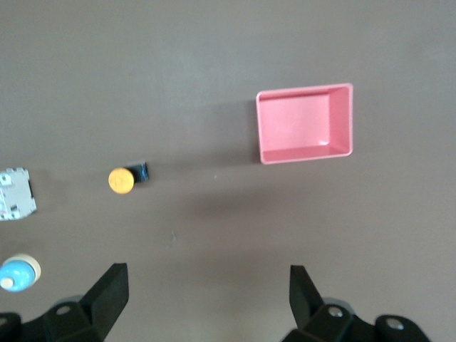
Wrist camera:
the orange-yellow button width (real) (millimeters) = 38
